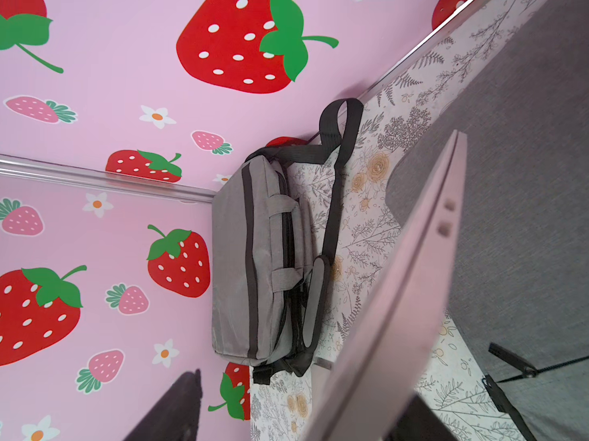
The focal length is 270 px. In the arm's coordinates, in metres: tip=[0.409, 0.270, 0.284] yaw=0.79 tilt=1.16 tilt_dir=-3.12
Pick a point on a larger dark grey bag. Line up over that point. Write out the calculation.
Larger dark grey bag: at (269, 277)
Spot straight below the gripper: (541, 343)
Error right in the image ≈ -0.380 m
Error up in the image ≈ 0.071 m
Image right, in the arm's axes = (cos(yaw), sin(yaw)) = (cos(0.79), sin(0.79)) = (0.704, 0.710)
Image up, in the arm's axes = (-sin(yaw), cos(yaw)) = (-0.710, 0.704)
Move = error right · image right + error up · image up = -0.380 · (0.704, 0.710) + 0.071 · (-0.710, 0.704) = (-0.318, -0.220) m
Goal = tip + move = (0.409, 0.270) + (-0.318, -0.220) = (0.091, 0.050) m
Distance to move = √((-0.318)² + (-0.220)²) = 0.387 m
Already lined up (within 0.02 m)? 0.387 ≥ 0.02, so no
